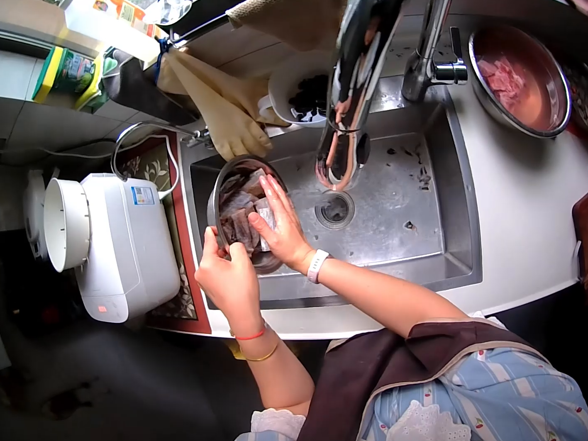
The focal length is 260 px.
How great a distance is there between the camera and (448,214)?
59.8cm

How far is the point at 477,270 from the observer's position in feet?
1.379

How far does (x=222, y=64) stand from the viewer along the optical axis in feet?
1.385

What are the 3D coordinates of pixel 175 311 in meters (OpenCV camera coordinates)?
(-0.338, 0.260, 0.643)

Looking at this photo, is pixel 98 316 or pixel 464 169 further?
pixel 98 316

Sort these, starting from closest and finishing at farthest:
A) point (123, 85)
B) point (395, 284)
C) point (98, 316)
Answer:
1. point (395, 284)
2. point (123, 85)
3. point (98, 316)

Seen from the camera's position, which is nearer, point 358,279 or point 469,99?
point 358,279

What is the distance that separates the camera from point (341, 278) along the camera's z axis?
0.354 m

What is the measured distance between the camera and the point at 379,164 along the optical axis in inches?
26.47

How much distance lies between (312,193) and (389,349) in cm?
50.2

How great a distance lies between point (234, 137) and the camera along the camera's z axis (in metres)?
0.498

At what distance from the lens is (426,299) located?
0.912 feet

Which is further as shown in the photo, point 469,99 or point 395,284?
point 469,99

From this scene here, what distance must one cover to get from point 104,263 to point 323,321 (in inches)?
19.56

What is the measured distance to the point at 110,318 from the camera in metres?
0.440

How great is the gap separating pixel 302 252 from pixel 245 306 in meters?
0.140

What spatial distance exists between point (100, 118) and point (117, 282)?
393 millimetres

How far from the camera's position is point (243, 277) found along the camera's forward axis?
301 mm

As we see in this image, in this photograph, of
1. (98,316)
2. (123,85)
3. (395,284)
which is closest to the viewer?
(395,284)

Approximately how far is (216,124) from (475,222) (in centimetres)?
55.4

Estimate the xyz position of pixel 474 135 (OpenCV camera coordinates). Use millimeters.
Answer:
(367, -172, 402)

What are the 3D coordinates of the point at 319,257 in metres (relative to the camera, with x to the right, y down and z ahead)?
(0.039, 0.056, 0.385)

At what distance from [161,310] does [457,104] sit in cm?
92.9
